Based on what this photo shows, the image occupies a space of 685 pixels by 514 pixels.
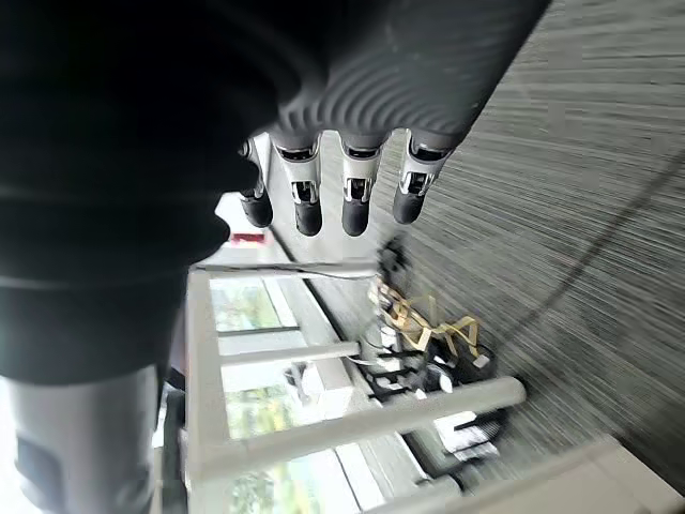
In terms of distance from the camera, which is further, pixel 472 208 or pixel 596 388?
pixel 472 208

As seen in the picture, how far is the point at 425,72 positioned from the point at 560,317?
79.7cm

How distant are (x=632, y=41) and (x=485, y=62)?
0.826m

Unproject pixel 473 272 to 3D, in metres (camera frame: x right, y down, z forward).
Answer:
(0.394, -0.005, 0.911)

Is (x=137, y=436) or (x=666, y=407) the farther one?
(x=666, y=407)

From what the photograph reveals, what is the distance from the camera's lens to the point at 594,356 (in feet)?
2.118

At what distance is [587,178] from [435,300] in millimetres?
497

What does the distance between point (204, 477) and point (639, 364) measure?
0.721m

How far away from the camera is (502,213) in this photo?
0.835m

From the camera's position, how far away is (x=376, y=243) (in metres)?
1.362

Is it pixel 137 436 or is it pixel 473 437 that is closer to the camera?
pixel 137 436

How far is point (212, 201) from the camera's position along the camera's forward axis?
60mm

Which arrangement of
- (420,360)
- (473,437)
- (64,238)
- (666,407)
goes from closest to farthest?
(64,238), (666,407), (473,437), (420,360)

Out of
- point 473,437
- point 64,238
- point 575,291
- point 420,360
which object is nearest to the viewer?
point 64,238

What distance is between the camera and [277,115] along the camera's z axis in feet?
0.212

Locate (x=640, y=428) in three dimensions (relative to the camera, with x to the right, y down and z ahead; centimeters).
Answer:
(53.8, 26.5, 57.5)

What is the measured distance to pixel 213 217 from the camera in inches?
2.47

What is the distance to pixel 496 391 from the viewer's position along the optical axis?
0.735 meters

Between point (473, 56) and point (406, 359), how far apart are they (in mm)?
1112

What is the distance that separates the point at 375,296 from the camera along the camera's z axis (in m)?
1.320

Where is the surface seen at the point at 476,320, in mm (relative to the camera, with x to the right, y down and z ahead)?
(396, 123, 897)

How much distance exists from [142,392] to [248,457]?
0.497 metres

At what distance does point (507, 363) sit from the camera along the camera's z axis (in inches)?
32.03
